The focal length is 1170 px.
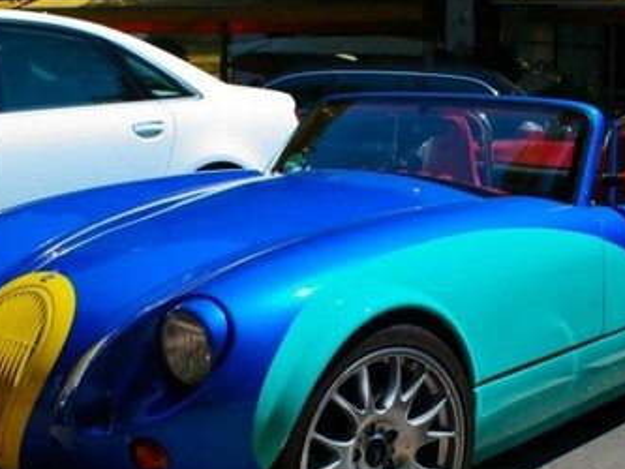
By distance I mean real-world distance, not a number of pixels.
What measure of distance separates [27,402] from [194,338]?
1.82 feet

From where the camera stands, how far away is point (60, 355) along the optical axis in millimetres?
3158

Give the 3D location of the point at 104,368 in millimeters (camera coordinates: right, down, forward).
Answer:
(-546, 352, 3077)

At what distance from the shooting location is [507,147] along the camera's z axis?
4.36 meters

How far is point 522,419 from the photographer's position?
3.73 metres

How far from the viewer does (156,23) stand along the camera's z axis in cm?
2019

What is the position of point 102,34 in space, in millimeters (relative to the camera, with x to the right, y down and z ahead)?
(-1051, -999, 5923)

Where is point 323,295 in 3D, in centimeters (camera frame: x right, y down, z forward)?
(3, 16, 309)

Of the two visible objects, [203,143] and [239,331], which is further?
[203,143]

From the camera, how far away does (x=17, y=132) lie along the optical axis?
5.37m

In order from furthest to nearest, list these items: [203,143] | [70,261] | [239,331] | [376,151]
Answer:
1. [203,143]
2. [376,151]
3. [70,261]
4. [239,331]

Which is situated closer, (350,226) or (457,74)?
(350,226)

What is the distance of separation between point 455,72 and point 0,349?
901 cm

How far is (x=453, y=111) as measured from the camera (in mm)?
4496

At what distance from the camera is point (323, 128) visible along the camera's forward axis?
4.77 meters

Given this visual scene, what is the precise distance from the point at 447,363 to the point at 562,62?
689 inches

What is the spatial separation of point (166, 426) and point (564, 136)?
209 cm

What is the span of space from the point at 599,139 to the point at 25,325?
2.22 meters

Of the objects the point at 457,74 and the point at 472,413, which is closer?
the point at 472,413

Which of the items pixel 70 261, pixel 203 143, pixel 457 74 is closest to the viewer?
pixel 70 261

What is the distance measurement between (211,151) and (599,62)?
51.7 feet

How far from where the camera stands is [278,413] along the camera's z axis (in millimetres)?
2955

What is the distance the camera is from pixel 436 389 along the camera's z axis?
3350mm
